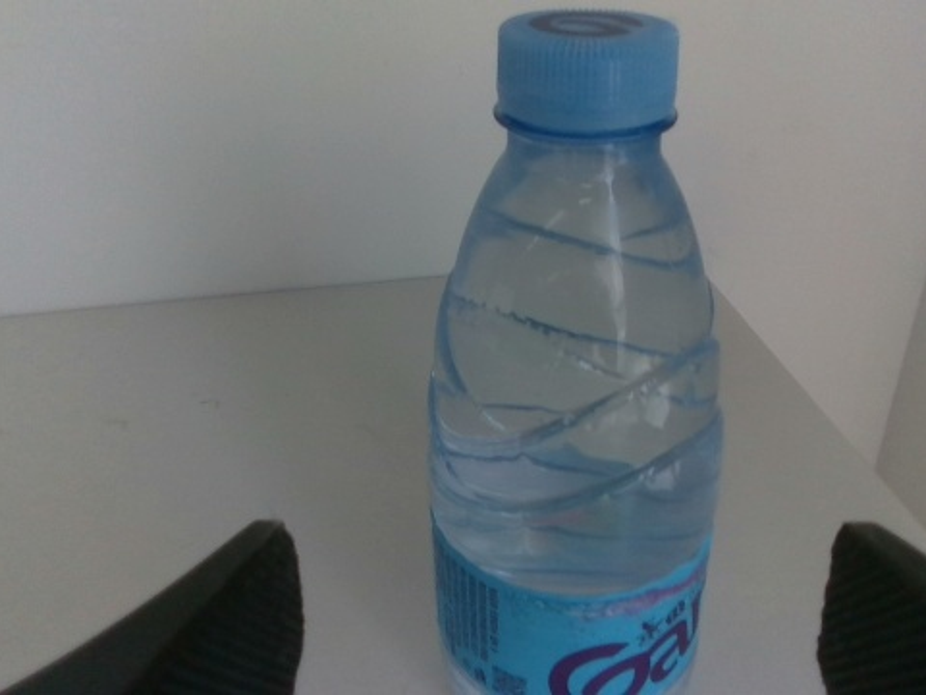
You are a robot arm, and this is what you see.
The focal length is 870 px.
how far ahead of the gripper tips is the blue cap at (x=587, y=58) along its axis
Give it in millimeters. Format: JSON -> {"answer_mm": 63}
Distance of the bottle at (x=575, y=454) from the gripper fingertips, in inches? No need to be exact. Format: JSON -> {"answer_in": 2}
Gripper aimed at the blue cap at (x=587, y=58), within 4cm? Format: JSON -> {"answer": false}
